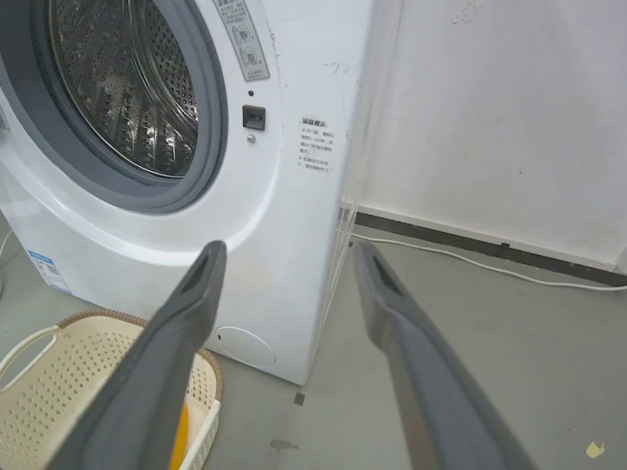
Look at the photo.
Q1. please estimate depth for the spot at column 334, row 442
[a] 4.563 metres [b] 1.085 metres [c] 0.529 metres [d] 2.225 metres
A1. c

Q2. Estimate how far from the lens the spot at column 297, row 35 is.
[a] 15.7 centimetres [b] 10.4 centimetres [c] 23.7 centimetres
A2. c

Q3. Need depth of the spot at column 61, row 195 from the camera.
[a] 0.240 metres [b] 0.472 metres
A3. b

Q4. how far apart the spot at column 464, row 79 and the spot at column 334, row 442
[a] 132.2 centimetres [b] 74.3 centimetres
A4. b

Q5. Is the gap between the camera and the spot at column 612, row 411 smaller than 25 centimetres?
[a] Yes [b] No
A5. b

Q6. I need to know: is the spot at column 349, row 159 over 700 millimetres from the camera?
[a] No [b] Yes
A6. a

